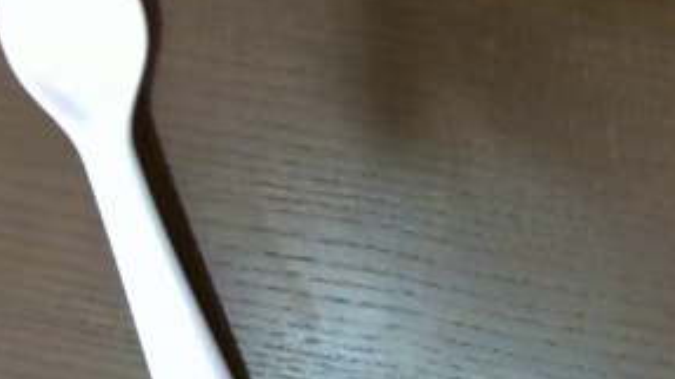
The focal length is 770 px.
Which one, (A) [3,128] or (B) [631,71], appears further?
(A) [3,128]

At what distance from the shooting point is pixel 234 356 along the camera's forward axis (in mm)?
197

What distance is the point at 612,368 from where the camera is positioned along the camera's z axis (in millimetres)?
183

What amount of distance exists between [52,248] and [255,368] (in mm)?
58

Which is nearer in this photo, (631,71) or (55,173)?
(631,71)

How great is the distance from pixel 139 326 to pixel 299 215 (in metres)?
0.048

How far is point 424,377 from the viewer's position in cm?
19.1

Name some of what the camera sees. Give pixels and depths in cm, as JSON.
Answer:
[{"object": "white spoon", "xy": [132, 194], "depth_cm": 18.8}]

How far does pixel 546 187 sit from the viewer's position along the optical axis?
178 millimetres

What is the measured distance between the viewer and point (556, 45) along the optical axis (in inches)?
6.78

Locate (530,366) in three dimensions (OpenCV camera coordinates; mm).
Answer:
(49, 45, 186)

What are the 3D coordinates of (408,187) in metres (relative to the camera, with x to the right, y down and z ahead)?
(0.017, 0.000, 0.183)

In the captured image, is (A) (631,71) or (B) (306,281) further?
(B) (306,281)

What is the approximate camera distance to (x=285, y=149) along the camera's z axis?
0.610ft

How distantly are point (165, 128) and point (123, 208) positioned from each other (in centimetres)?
2.1

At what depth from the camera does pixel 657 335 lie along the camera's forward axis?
18.0cm

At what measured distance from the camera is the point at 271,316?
194 millimetres
